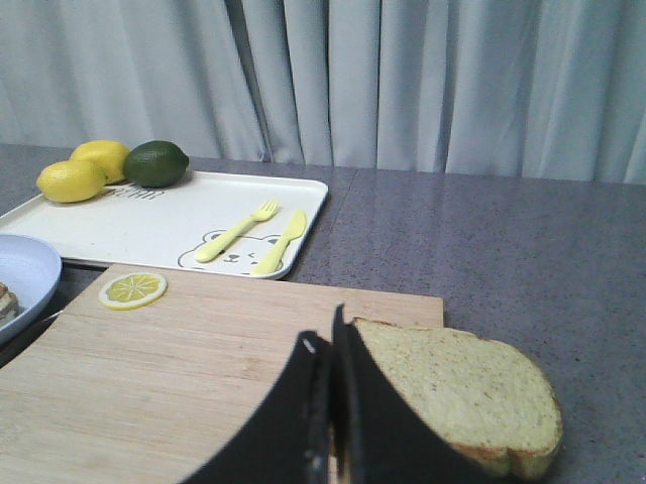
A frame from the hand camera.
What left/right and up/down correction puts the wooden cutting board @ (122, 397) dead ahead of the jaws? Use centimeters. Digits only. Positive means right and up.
(-14.0, -15.8)

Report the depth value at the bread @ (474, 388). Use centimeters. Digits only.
32.9

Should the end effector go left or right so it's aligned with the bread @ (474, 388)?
right

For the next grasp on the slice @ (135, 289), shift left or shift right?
left

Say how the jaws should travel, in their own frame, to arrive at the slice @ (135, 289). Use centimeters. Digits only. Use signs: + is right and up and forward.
(-17.3, -14.0, 30.8)

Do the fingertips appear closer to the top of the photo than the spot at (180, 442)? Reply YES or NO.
YES

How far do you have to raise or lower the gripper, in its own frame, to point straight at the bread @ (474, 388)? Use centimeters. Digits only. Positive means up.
-14.2

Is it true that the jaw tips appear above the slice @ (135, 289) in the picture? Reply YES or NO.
NO

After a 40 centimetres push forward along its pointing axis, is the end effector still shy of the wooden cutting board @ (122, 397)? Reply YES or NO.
NO

